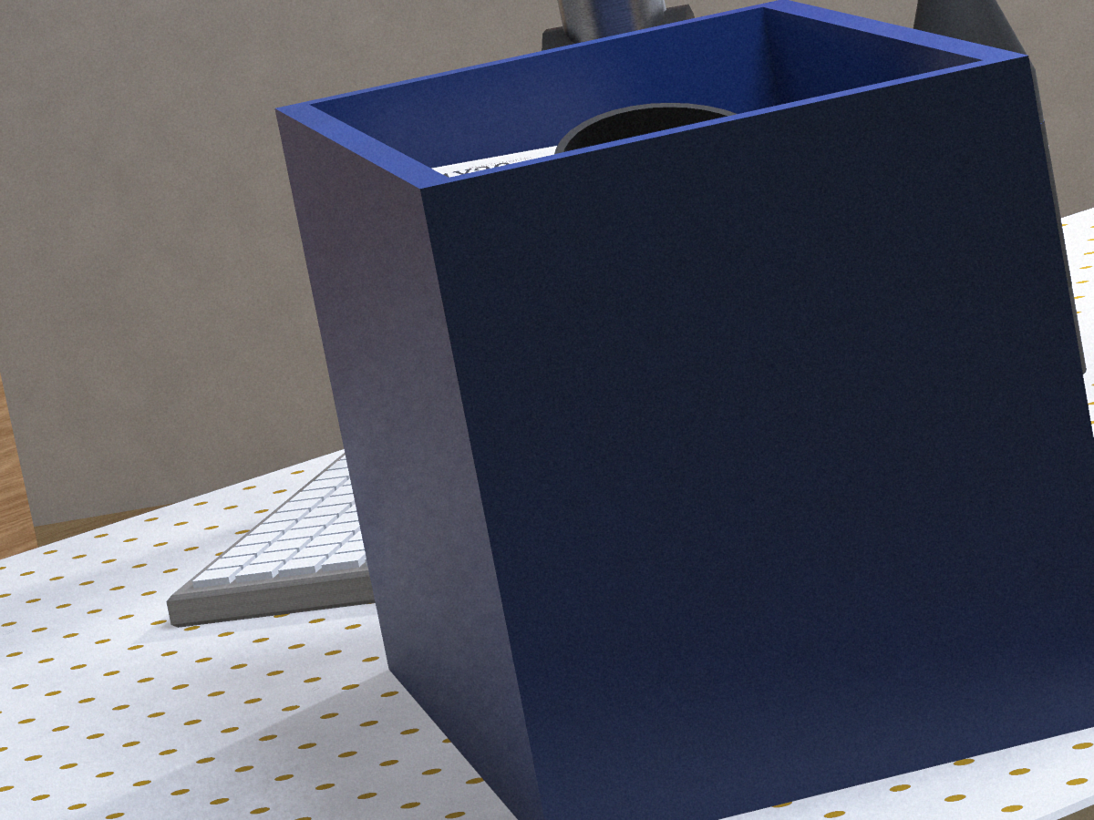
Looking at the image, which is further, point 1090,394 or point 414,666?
point 1090,394

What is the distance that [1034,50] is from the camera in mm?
5117

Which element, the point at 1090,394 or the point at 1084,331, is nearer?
the point at 1090,394

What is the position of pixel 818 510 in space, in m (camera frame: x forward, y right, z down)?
(1.442, 0.086, 0.032)

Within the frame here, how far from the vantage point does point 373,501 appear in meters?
1.666

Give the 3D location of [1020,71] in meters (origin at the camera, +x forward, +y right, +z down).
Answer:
(1.434, 0.150, -0.107)

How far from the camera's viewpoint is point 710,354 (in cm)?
142.7

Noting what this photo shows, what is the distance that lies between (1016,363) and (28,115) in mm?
3872

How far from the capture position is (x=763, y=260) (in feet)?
4.677

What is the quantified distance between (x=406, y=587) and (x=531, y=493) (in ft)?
0.718

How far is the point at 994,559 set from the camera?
4.779 ft

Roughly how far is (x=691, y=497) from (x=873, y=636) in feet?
0.253

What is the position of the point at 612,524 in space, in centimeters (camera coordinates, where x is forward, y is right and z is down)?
(142.8, 2.1, 3.6)

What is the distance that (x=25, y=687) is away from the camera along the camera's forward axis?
71.54 inches

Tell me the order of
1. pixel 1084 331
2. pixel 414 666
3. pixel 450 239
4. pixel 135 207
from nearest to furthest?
pixel 450 239
pixel 414 666
pixel 1084 331
pixel 135 207

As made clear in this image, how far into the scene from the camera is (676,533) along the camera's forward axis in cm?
143.3

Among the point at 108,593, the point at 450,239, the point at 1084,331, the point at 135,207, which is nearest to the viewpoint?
the point at 450,239

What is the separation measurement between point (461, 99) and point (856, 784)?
1.175 feet

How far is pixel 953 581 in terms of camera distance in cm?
145.5

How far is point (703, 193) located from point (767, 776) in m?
0.190

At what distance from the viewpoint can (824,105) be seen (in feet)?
4.667

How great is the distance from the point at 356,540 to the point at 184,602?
0.078 metres
